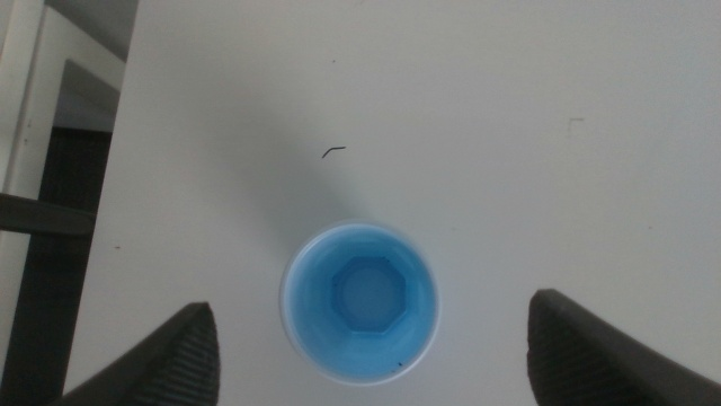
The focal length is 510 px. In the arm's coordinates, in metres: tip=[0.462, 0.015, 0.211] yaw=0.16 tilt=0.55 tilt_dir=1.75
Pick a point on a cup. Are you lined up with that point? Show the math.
Cup: pixel (358, 299)
Spot straight below the gripper: (374, 314)
Gap right in the image: about -0.010 m
Gap up in the image: about 0.010 m
Image right, in the arm's axes = (cos(yaw), sin(yaw)) = (cos(0.16), sin(0.16)) = (0.987, 0.159)
Image up, in the arm's axes = (-sin(yaw), cos(yaw)) = (-0.159, 0.987)
Move = gap right * image right + gap up * image up = -0.010 * (0.987, 0.159) + 0.010 * (-0.159, 0.987) = (-0.011, 0.008) m
New position = tip + move = (0.462, 0.015) + (-0.011, 0.008) = (0.451, 0.023) m
Distance to move = sqrt((-0.011)^2 + 0.008^2) = 0.014 m
Lined up (within 0.02 m)? 0.014 < 0.02, so yes
